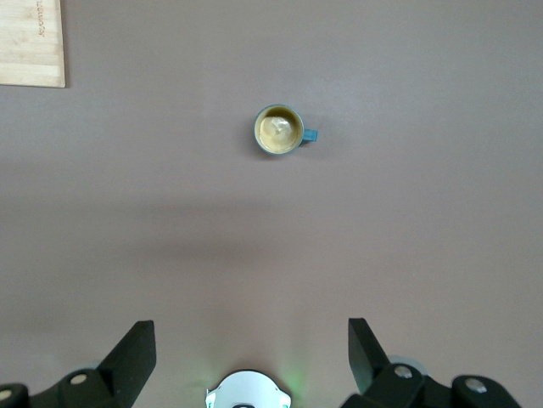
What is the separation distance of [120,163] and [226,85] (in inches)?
10.07

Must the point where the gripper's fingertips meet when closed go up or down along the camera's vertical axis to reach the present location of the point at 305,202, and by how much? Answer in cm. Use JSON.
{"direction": "up", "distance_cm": 6.5}

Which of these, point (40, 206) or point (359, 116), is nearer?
point (359, 116)

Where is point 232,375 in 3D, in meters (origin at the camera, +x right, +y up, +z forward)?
(-0.092, -0.375, 0.721)

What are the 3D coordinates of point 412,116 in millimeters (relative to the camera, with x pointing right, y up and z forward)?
(261, 166, 613)

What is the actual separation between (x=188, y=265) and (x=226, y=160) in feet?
0.76

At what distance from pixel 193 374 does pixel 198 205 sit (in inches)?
15.03

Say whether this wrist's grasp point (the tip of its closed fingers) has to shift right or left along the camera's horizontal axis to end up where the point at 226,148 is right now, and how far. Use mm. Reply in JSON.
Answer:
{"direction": "left", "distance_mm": 80}

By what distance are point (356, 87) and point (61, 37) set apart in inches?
21.61

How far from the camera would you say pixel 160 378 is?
72.6cm

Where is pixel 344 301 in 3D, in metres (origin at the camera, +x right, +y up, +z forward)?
(0.148, -0.200, 0.683)

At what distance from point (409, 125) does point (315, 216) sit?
0.25 meters

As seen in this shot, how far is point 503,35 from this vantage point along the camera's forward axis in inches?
23.00

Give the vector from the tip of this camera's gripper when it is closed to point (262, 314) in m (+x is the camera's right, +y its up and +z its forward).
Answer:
(-0.012, -0.169, 0.528)

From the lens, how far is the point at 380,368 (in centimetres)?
11.3

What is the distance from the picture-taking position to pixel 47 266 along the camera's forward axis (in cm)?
68.3

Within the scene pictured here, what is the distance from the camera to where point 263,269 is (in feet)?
2.21

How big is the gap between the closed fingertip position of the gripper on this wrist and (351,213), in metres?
0.52

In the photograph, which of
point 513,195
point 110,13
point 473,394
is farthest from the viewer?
point 513,195

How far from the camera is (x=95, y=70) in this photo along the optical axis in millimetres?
610

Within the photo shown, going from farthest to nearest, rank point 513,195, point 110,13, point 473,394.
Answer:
1. point 513,195
2. point 110,13
3. point 473,394

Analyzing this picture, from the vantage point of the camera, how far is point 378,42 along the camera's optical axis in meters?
0.59

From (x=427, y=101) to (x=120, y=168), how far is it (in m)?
0.60

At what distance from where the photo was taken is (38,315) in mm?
704

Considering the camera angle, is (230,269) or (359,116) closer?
(359,116)

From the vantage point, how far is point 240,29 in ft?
1.94
